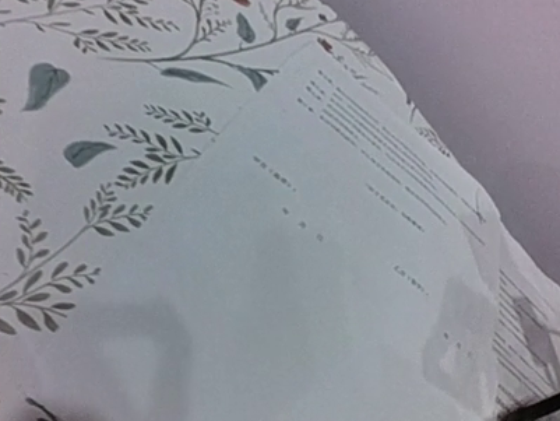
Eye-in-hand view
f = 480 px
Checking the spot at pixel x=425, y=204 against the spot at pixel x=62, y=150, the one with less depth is the spot at pixel x=62, y=150.
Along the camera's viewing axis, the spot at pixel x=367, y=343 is 8.6 in out.
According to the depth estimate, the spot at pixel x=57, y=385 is 5.3 in from the camera.
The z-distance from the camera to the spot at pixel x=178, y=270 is 7.2 in.
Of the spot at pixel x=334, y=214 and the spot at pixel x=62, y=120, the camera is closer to the spot at pixel x=62, y=120.
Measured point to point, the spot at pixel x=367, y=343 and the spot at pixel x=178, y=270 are 3.8 in apart.
